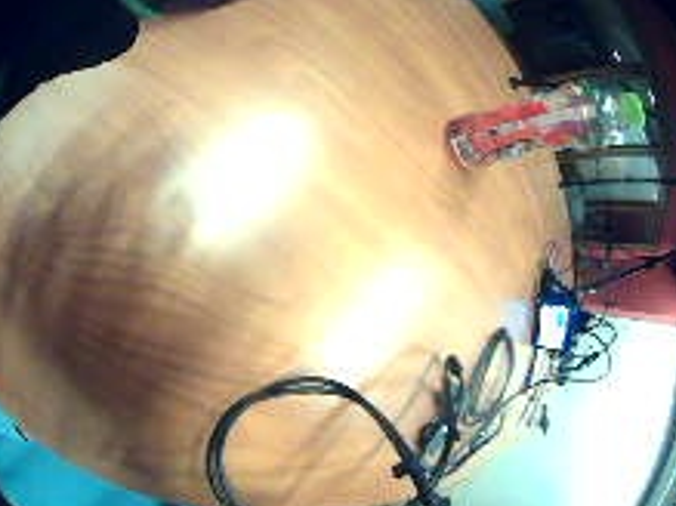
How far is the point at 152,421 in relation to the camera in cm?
9.4

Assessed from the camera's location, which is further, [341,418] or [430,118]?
[430,118]

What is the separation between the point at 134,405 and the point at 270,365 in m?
0.093

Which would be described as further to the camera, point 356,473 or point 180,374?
point 356,473

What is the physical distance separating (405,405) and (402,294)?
123 mm

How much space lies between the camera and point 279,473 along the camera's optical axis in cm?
13.5

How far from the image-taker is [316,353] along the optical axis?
0.511 ft

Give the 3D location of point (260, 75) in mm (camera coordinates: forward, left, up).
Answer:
(138, 53, 128)

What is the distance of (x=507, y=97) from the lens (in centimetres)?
42.0

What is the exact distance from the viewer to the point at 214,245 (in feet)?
0.408

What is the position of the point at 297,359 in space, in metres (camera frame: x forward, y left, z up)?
(0.148, 0.028, -0.073)

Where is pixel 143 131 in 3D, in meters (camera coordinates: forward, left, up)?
(0.100, 0.111, 0.075)

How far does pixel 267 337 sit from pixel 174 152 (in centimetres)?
12.7

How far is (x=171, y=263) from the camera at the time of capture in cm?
11.1

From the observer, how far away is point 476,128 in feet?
0.669

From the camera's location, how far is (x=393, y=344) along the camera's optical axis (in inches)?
7.69

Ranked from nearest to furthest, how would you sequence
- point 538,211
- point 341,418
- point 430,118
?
point 341,418 → point 430,118 → point 538,211

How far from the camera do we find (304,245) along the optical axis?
155 millimetres

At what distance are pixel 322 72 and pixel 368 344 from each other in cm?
22.8

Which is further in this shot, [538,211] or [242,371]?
[538,211]

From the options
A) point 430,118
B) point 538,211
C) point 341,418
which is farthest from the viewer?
point 538,211

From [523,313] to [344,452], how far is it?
432 mm

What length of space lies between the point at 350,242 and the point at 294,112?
0.104 m
